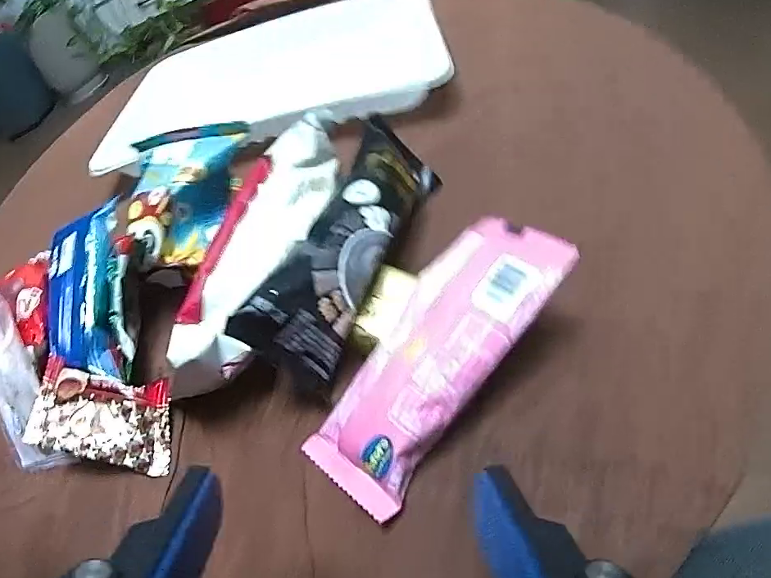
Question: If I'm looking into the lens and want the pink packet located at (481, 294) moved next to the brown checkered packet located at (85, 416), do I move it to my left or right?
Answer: right

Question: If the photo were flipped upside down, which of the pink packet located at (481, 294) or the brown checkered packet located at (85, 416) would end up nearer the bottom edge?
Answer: the pink packet

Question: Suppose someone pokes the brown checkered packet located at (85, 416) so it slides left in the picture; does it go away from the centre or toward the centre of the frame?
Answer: away from the centre

